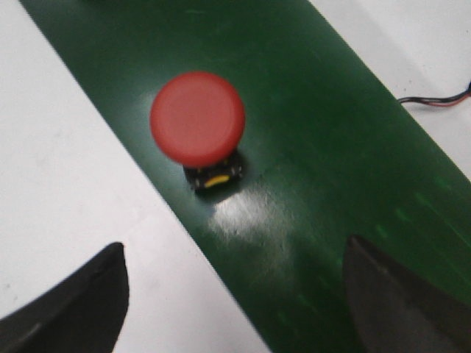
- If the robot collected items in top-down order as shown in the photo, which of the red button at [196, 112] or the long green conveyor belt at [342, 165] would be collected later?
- the long green conveyor belt
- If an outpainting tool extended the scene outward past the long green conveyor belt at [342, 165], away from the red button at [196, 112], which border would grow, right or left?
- right
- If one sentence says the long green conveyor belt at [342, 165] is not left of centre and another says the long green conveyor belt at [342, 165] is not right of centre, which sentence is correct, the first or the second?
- the first
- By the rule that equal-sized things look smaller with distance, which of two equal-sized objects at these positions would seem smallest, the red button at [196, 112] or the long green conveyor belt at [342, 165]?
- the long green conveyor belt
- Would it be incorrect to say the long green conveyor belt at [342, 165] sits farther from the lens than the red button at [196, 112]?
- no
